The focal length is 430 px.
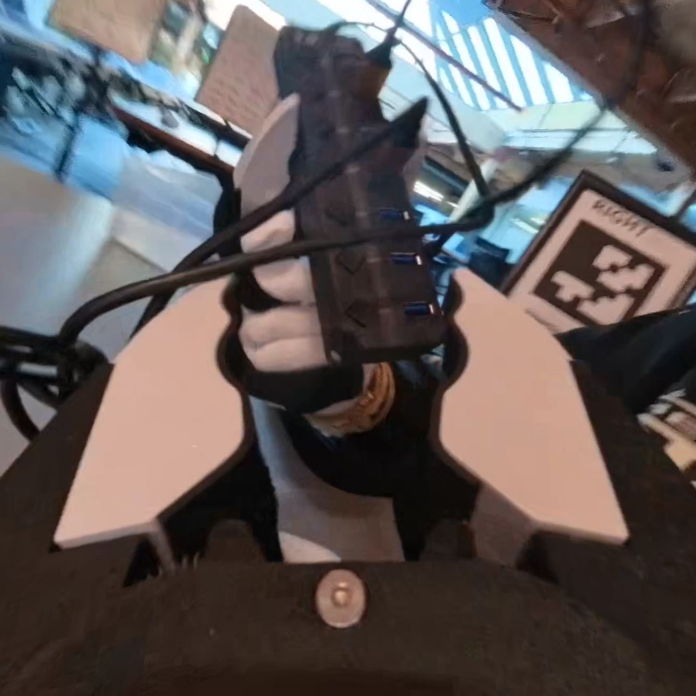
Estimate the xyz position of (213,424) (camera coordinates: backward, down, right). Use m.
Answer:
(-0.078, 0.013, -0.024)

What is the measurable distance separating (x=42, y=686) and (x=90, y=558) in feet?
0.050

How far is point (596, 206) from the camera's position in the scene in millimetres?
671

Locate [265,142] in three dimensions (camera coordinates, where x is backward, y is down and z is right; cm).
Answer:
(-17.5, -9.0, -3.6)

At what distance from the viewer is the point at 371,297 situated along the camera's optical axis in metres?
0.159

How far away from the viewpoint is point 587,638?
0.050 meters

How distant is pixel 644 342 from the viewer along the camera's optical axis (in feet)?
1.221

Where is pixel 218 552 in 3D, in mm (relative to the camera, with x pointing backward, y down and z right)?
(-60, 27, -17)

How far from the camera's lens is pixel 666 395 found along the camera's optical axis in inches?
13.01

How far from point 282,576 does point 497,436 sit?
1.63 inches

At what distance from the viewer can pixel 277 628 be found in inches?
1.99

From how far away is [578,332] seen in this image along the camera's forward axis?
452mm

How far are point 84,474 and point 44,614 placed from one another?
2.0 centimetres

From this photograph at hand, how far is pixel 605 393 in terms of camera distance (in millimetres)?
83

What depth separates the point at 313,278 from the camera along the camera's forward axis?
18.0 centimetres
